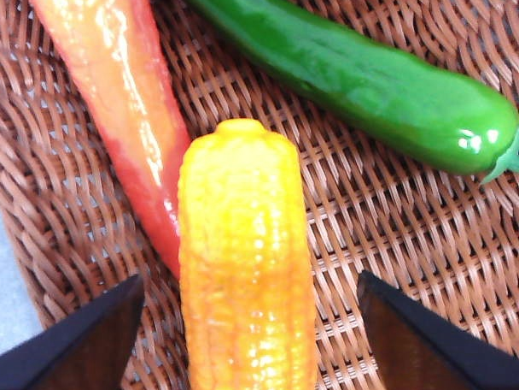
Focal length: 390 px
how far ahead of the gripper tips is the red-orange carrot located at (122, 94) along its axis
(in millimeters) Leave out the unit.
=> 37
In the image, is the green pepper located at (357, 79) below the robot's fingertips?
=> no
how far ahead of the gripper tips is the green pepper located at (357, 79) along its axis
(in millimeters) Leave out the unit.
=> 39
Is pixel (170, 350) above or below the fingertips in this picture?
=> below
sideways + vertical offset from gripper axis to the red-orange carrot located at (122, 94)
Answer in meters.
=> left by 0.047; up by 0.054
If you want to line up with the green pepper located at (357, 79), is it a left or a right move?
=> right
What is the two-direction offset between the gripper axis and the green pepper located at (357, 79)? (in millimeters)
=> right by 37; up by 59
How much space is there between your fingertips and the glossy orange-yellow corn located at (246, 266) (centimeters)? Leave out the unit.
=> 0.6
